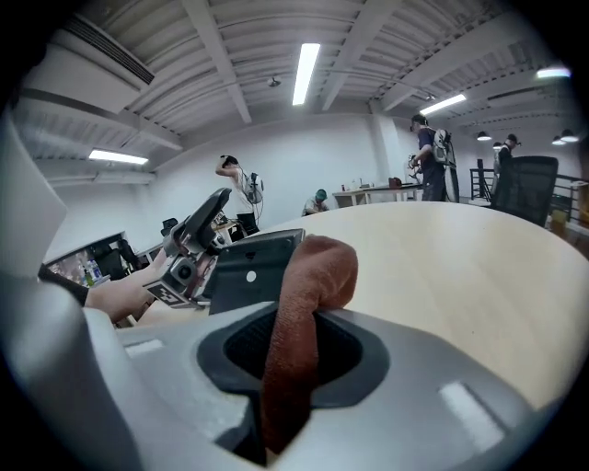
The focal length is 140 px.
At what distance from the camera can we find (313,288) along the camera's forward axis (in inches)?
3.47

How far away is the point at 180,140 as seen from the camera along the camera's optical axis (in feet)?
8.223

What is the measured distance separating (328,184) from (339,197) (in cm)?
41.8

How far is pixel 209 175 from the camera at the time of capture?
2.879 m

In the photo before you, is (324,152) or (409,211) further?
(324,152)

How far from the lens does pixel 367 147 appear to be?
304.4cm

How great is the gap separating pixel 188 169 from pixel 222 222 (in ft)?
7.731

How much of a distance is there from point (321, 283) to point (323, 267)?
1.2 cm

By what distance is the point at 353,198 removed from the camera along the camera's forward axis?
7.887ft

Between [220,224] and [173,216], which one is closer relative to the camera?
[220,224]

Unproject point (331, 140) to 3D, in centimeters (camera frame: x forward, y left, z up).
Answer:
(294.1, -88.5, 231.1)

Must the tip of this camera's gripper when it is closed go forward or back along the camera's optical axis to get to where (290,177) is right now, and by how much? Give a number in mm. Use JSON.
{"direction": "forward", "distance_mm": 2981}

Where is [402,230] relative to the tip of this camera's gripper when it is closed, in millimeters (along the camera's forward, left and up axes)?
(195, -279, 64)

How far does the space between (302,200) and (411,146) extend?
3.763 metres

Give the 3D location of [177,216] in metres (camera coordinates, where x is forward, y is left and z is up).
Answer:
(3.007, 3.137, 0.485)

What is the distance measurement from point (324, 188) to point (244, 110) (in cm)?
247.2

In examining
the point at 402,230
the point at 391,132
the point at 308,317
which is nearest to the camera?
the point at 308,317

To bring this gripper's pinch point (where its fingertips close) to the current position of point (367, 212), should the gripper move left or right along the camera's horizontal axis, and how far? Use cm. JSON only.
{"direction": "right", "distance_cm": 31.5}

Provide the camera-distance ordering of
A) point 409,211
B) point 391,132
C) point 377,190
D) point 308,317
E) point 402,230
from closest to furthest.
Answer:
1. point 308,317
2. point 402,230
3. point 409,211
4. point 377,190
5. point 391,132

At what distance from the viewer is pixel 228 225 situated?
5.774 feet

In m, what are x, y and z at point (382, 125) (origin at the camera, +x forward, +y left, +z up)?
(2.713, -2.278, 2.872)

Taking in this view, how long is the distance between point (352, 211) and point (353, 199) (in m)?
2.041

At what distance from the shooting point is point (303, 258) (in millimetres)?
101

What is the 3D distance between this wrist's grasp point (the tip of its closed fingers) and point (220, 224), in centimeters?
199.7

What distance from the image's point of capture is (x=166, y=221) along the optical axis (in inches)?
92.73

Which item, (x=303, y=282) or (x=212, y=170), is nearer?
(x=303, y=282)

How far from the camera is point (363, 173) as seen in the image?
320.8cm
